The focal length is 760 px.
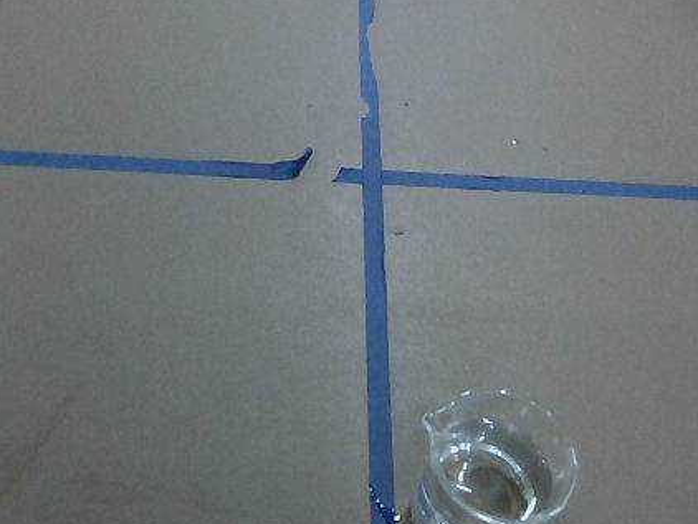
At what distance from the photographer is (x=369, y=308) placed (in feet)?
1.156

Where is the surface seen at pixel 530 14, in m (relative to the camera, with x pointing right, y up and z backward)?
(0.118, 0.161, -0.506)

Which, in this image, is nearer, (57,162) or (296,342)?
(296,342)

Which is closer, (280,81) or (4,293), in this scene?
(4,293)

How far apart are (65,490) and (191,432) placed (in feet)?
0.168

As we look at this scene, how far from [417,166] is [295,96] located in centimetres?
8.3

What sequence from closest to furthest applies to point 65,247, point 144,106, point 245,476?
1. point 245,476
2. point 65,247
3. point 144,106

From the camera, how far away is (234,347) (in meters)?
0.333

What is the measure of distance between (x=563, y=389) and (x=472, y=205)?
0.111m

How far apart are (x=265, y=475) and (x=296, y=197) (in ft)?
0.489

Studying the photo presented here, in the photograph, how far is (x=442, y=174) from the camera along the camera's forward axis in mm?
409

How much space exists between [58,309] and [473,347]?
0.185 m

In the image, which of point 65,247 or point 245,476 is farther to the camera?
point 65,247

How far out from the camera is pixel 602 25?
1.659 ft

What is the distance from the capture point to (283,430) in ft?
1.019

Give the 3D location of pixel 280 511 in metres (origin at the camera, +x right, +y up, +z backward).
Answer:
(-0.026, -0.096, -0.290)

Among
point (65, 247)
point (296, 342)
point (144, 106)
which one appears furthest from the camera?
point (144, 106)

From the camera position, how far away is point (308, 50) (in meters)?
0.463

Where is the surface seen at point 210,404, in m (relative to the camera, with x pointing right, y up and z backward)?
(-0.057, -0.059, -0.315)

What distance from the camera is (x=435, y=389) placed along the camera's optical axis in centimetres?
32.9

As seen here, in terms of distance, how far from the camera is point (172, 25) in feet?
1.533

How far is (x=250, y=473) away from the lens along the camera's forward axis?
298mm

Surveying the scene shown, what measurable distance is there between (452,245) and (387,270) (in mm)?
37
